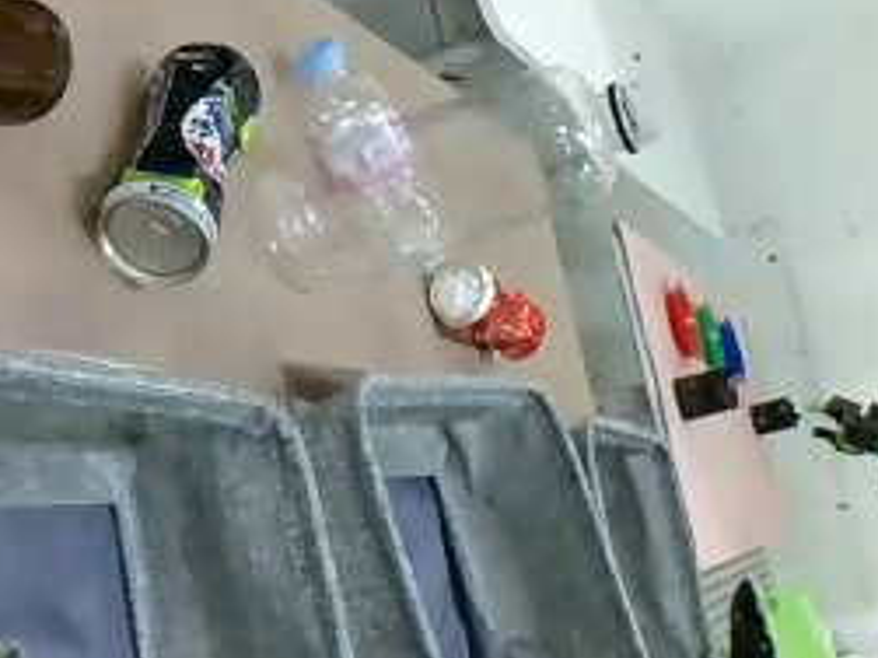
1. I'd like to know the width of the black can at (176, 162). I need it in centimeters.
approx. 4.7 cm
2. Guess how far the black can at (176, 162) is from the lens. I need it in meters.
approx. 0.582 m
